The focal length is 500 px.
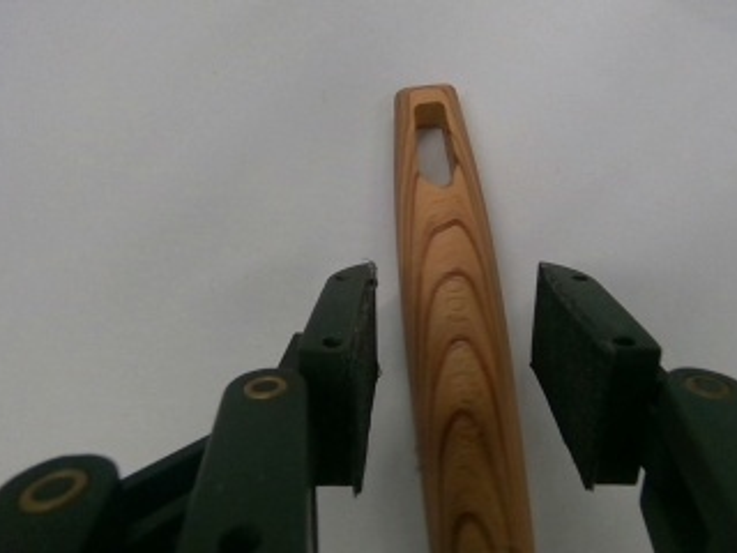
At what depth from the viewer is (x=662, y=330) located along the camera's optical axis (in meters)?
0.113

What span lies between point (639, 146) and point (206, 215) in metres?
0.113

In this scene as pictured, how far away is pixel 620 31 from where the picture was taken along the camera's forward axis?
124mm

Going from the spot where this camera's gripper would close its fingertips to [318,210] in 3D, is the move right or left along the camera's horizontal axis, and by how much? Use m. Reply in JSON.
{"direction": "left", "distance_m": 0.031}

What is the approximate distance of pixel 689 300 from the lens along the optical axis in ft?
0.370

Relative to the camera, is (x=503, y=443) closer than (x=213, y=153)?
Yes

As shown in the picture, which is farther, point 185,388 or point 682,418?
point 185,388

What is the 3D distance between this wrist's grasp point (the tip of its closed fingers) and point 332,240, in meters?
0.036

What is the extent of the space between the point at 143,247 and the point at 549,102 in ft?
0.372

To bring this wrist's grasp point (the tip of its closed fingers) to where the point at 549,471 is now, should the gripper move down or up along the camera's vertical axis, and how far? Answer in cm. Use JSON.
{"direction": "down", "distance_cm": 3.8}

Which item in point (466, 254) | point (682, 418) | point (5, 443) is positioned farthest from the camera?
point (5, 443)

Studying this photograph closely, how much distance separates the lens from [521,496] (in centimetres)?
8.8

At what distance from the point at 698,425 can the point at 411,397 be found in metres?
0.050

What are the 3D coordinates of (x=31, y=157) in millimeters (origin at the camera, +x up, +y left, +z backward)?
(34, 96, -149)

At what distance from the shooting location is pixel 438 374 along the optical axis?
0.093 meters

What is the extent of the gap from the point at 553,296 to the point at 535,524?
60 millimetres

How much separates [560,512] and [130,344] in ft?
0.377

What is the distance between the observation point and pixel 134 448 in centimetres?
13.1

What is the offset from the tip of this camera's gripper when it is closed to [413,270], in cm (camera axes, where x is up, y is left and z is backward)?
(0.9, 0.8, 0.5)

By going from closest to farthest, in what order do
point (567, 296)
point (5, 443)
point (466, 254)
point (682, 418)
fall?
point (682, 418)
point (567, 296)
point (466, 254)
point (5, 443)

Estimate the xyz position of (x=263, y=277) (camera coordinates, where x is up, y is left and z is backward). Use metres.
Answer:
(0.000, 0.027, -0.131)

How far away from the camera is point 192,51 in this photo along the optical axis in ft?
0.475

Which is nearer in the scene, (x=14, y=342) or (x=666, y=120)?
(x=666, y=120)

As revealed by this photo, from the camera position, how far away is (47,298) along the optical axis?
0.141 meters

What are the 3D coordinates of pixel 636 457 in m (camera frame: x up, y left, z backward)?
(-0.027, -0.041, -0.072)

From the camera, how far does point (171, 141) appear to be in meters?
0.142

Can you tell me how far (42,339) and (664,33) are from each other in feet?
0.598
